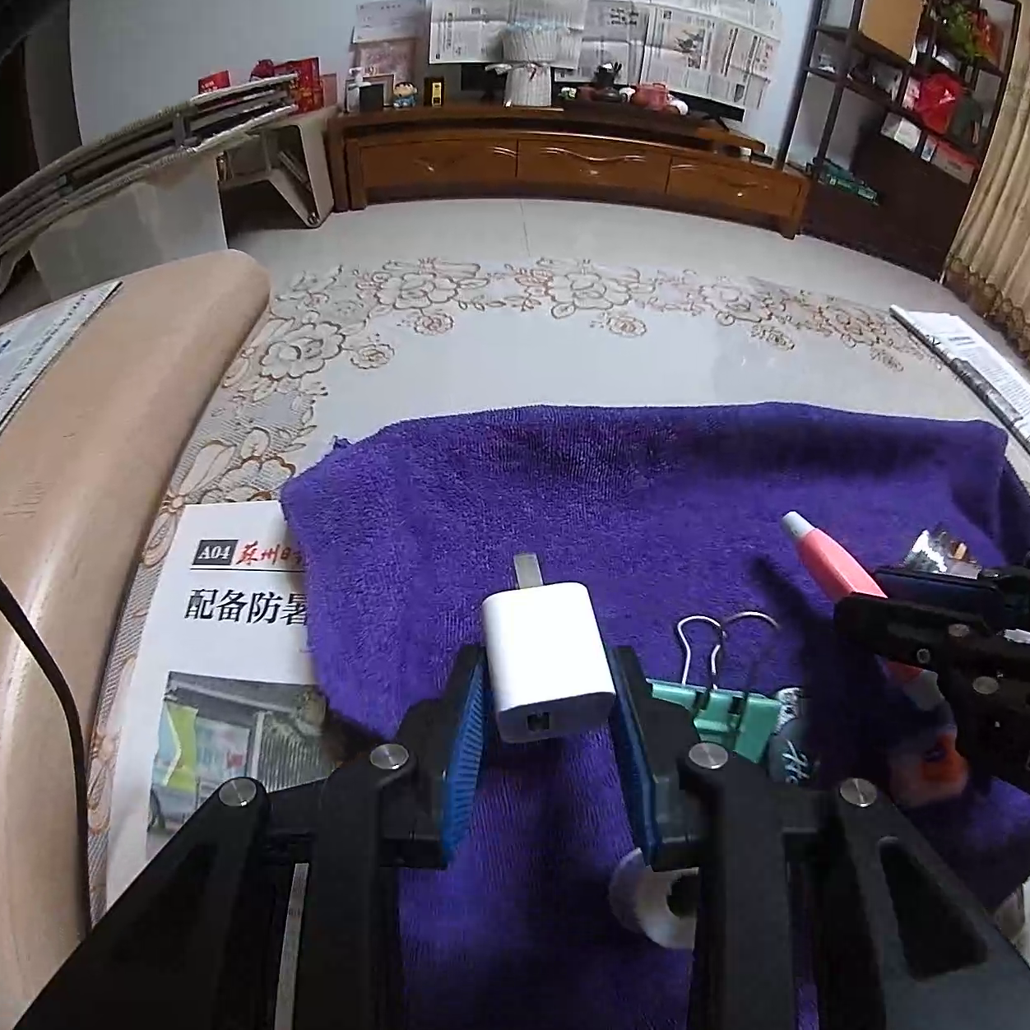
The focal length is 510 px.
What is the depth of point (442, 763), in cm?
7.8
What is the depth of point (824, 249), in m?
1.686
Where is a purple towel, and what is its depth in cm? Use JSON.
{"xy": [661, 508], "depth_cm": 19.3}
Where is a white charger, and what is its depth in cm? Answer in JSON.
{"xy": [551, 682], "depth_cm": 10.1}
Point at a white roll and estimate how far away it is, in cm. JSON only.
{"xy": [637, 890], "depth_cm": 9.3}
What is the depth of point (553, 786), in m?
0.133
